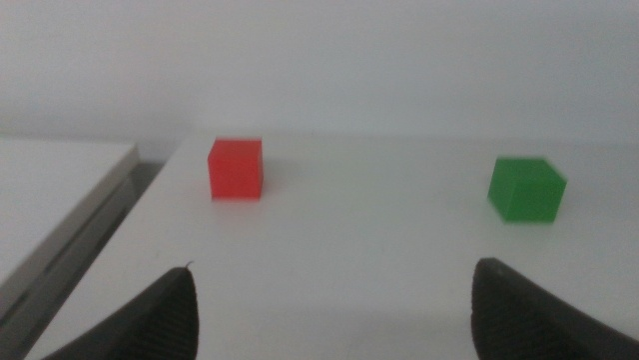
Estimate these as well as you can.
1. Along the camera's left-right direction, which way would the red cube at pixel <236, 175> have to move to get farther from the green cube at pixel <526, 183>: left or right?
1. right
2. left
2
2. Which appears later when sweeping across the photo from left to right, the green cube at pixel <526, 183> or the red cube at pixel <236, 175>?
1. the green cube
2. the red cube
1
